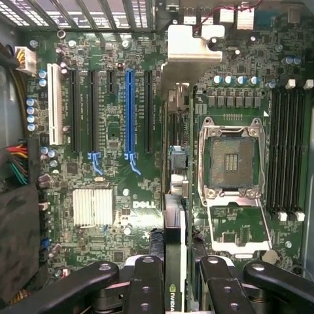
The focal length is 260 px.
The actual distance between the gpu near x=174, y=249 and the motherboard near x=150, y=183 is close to 6.8 inches.
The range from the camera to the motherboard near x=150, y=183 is 11.7 inches.
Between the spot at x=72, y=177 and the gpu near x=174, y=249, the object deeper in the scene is the spot at x=72, y=177.
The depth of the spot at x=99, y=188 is 11.7 inches.
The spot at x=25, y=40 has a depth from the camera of 11.1 inches.
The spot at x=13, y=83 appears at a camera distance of 10.9 inches.
